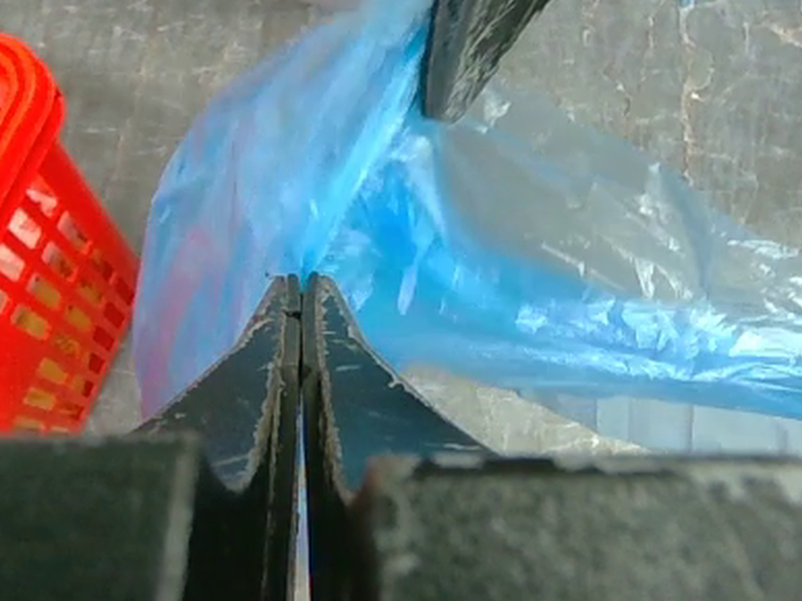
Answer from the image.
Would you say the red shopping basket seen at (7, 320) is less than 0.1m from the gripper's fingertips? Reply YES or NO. NO.
